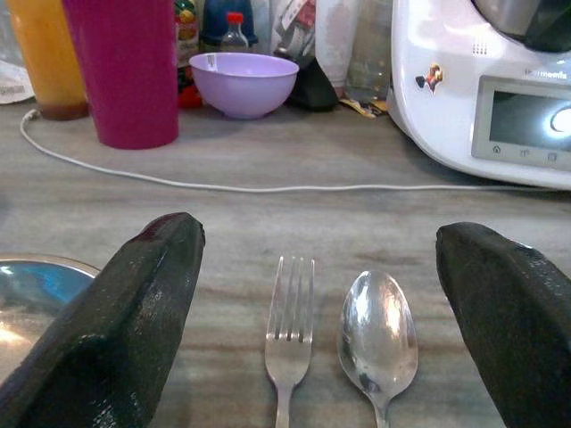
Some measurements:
> Is the distance from the camera to the spoon at pixel column 379, row 333 greater than the distance to the spot at column 102, row 137?
No
> What's the depth of the fork at pixel column 288, row 333 in this frame in centimetres?
18.4 cm
> which one is more distant the spot at column 528, row 121 or the spot at column 427, row 395
The spot at column 528, row 121
> If I drew a straight line from the fork at pixel column 288, row 333 to the spoon at pixel column 379, row 333, how long would it be in centimetres?
4.5 cm
> How far into the scene is the spot at column 411, row 327, counting from the camera in centimetres?
17.8 cm
> quick q: the spot at column 516, row 394 under 3 cm from the cam?
No
